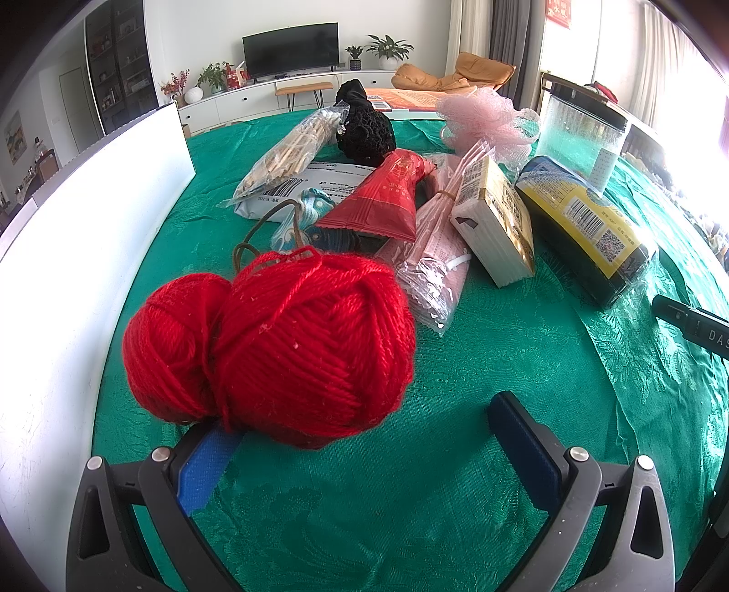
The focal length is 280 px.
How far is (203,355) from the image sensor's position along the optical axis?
0.234 feet

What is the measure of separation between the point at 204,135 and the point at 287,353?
0.529 m

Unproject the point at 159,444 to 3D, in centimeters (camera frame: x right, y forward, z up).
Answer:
(-10.1, 9.6, -6.3)

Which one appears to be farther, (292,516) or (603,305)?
(603,305)

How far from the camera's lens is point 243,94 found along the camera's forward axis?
1780 mm

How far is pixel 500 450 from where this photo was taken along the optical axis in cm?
9.9

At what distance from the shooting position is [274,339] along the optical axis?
0.067 metres

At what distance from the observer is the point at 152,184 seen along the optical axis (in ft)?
0.577

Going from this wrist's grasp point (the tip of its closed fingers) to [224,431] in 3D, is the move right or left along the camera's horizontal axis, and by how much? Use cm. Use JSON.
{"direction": "left", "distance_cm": 5.2}

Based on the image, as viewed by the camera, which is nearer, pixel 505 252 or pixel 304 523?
pixel 304 523

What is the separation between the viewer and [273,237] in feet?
0.482

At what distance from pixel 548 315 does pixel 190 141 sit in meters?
0.577

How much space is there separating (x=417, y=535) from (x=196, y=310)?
0.112m

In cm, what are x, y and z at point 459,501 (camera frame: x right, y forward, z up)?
(3.5, 8.8, -7.4)

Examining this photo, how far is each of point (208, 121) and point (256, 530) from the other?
118.98 inches

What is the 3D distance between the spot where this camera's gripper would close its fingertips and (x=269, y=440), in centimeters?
5.3

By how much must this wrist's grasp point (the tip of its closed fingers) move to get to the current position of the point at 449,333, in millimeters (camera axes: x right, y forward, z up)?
(39, 3, 25)

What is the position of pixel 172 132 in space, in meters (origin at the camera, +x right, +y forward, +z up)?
(-0.204, 0.191, 0.187)

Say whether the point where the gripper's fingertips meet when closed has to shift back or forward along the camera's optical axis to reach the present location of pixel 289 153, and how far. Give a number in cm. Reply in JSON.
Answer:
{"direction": "forward", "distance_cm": 3.2}

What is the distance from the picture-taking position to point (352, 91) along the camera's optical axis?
0.215 meters

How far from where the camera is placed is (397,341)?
73 mm

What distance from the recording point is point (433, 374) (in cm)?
12.2

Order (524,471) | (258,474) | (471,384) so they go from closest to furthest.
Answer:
(524,471) → (258,474) → (471,384)

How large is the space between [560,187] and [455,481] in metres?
0.183

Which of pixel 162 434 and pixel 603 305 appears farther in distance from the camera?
pixel 603 305

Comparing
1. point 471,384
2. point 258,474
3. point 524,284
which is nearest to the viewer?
point 258,474

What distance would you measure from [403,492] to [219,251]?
0.180 m
